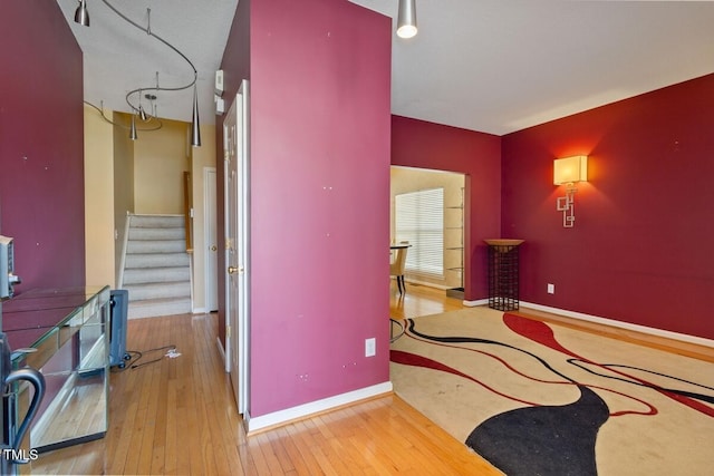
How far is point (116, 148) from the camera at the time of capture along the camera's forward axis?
14.3 ft

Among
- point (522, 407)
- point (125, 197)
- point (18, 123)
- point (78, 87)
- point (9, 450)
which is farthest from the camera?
point (125, 197)

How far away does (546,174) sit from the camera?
183 inches

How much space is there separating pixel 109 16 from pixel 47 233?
1.61 m

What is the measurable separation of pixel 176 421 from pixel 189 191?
441 centimetres

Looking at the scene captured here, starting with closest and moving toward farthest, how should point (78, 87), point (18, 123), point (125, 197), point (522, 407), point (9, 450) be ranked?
point (9, 450)
point (18, 123)
point (522, 407)
point (78, 87)
point (125, 197)

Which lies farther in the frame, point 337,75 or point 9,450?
point 337,75

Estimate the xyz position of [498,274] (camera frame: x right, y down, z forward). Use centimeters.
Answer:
(214, 56, 499)

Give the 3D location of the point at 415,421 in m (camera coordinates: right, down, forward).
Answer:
(0.36, 1.12, 2.01)

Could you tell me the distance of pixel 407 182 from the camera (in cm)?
740

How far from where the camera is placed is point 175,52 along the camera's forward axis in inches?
110

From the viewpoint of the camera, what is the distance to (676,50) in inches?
110

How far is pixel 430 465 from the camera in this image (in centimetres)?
164

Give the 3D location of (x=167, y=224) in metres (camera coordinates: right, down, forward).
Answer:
(-3.37, -0.24, 5.87)

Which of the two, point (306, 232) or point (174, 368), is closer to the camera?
point (306, 232)

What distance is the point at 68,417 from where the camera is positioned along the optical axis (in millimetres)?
1927

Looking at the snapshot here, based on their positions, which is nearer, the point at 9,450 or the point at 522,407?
the point at 9,450

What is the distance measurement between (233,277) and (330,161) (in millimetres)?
1047

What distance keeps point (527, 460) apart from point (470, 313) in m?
2.96

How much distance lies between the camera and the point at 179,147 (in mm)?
6566

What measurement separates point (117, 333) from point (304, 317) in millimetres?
1822

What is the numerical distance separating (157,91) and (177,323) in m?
2.74

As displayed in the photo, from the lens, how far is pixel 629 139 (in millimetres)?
3799
